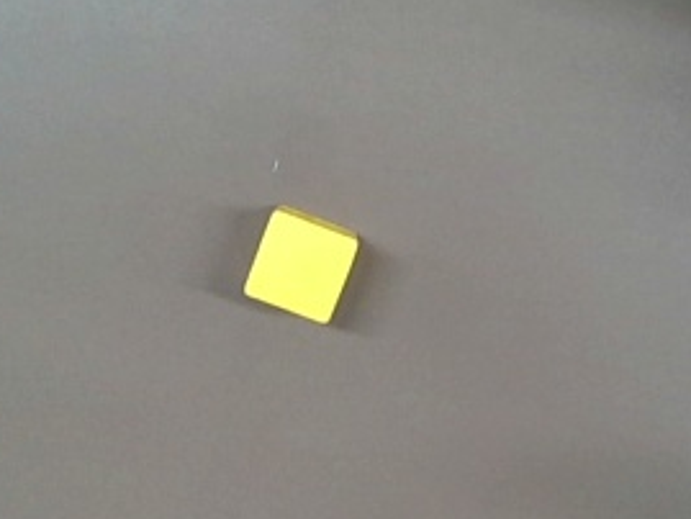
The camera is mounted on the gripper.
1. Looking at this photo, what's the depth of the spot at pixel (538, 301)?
58.9 cm.
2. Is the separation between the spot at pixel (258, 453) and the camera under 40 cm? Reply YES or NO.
NO.
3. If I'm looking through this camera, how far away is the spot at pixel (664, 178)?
58.0 cm.
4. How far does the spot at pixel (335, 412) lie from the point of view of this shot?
59.8 cm.
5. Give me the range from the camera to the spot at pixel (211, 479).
60.4 cm.
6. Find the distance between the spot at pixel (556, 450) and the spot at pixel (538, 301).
9.3 cm.
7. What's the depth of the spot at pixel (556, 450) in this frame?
59.9 cm.
